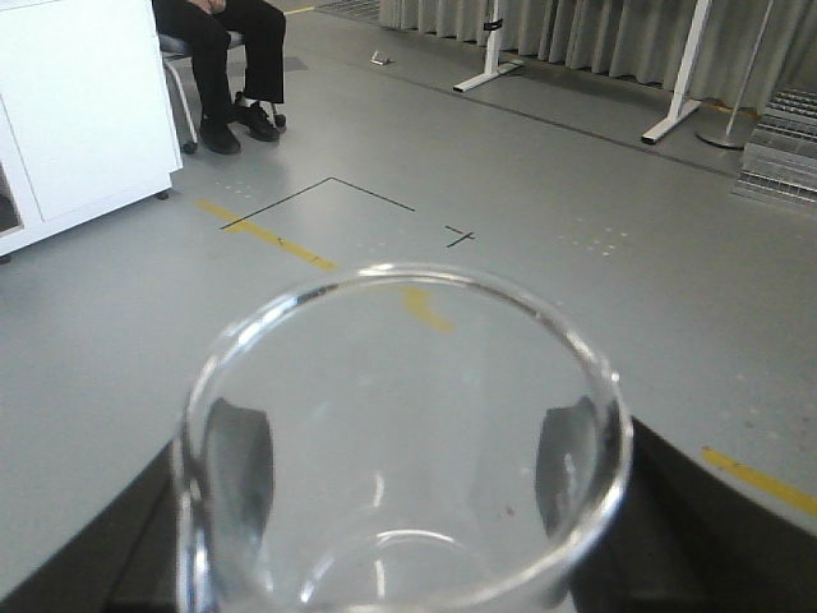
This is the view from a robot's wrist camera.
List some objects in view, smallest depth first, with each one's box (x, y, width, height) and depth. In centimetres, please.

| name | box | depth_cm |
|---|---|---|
| white cabinet | [0, 0, 181, 254] | 199.9 |
| metal step | [731, 171, 86, 42] | 258.0 |
| metal step | [743, 116, 74, 56] | 261.5 |
| metal step | [765, 89, 52, 37] | 281.5 |
| round base pole stand | [696, 0, 79, 149] | 298.1 |
| round base pole stand | [696, 111, 60, 38] | 302.7 |
| white metal stand | [642, 0, 70, 144] | 306.5 |
| white metal stand | [453, 0, 70, 92] | 360.2 |

